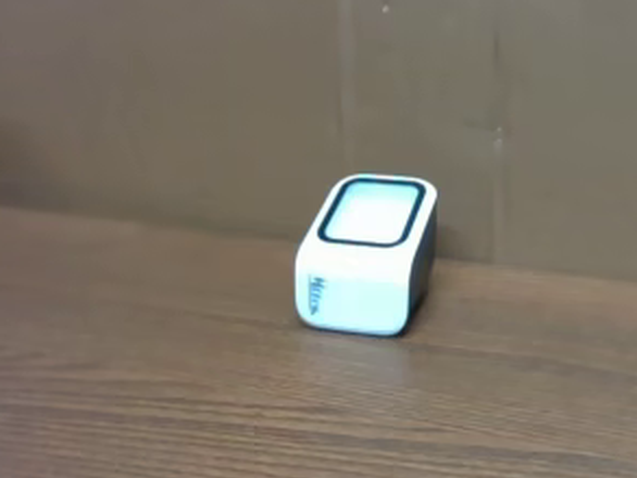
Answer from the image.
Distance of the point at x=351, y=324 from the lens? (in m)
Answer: Around 0.535 m.
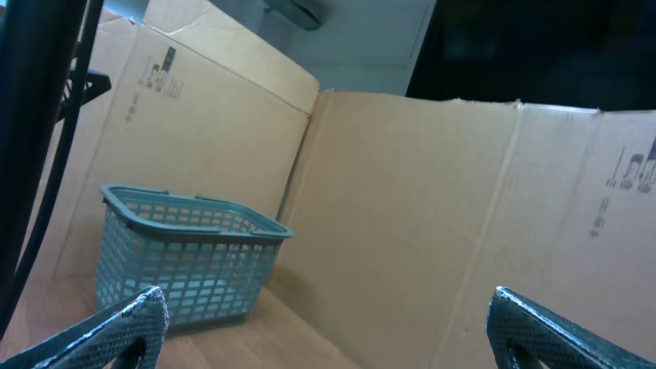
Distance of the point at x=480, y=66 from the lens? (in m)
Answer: Around 2.549 m.
